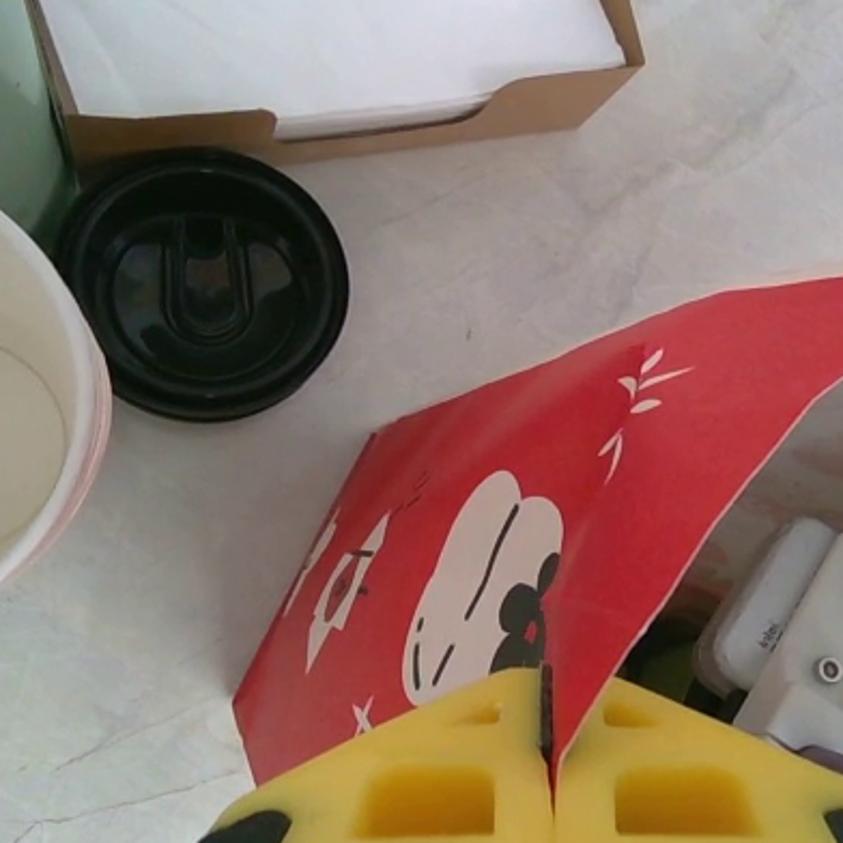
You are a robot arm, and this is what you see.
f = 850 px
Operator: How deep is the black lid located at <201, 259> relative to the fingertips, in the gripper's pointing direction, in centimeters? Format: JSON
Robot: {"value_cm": 21.2}
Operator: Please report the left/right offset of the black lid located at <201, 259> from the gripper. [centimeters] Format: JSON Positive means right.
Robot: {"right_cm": -11.9}
